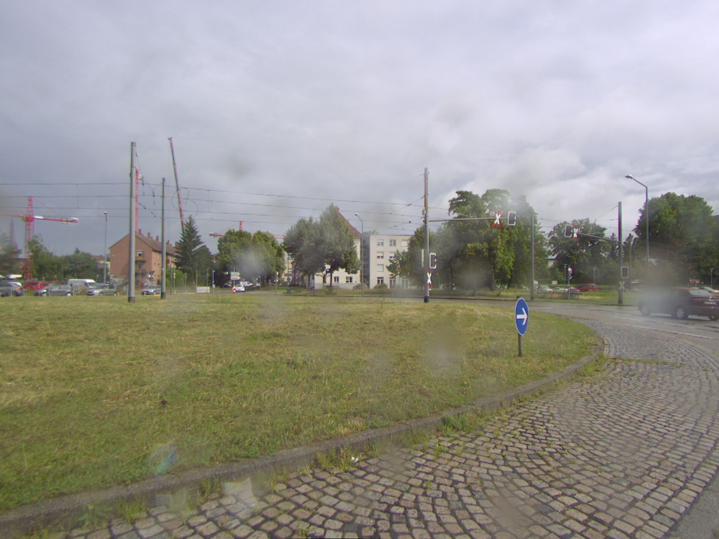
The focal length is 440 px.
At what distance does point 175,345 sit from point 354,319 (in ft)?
16.4

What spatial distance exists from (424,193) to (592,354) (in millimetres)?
22703

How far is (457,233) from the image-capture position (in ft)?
175

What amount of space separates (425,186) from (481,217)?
2283cm

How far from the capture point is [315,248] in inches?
2422

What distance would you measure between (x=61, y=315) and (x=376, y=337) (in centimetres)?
852

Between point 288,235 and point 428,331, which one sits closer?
point 428,331

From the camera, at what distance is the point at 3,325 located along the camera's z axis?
29.2ft

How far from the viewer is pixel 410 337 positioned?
903cm

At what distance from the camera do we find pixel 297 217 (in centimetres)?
7138

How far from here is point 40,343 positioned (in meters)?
7.41

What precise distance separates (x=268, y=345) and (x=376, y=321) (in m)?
4.30

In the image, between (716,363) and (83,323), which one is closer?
(716,363)

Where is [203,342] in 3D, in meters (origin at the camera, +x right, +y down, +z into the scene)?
(-2.87, 1.29, 8.00)

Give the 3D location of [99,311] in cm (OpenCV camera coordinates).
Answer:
(-737, 115, 1219)

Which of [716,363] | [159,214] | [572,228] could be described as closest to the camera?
[716,363]

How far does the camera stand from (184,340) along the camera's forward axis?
812 centimetres

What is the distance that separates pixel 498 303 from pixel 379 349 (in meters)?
16.9

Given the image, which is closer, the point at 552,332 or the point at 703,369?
the point at 703,369

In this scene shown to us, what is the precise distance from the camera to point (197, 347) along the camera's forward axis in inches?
290

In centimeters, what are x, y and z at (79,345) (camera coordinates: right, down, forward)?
(-459, 120, 702)

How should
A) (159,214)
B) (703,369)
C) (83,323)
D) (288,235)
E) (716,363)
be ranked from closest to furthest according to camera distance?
(703,369), (716,363), (83,323), (159,214), (288,235)

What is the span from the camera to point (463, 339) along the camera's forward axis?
8716mm
